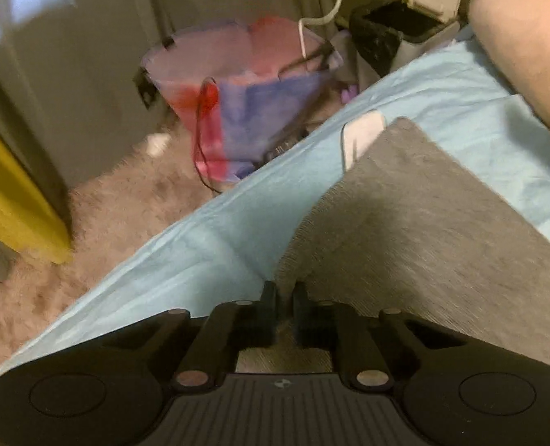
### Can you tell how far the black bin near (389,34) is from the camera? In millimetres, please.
496 mm.

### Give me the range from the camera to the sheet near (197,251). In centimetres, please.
17.1 cm.

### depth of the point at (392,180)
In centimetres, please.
15.4 cm.

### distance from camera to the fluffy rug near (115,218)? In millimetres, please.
816 mm.

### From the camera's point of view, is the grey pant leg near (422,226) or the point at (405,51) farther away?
The point at (405,51).

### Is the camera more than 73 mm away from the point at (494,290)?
Yes.

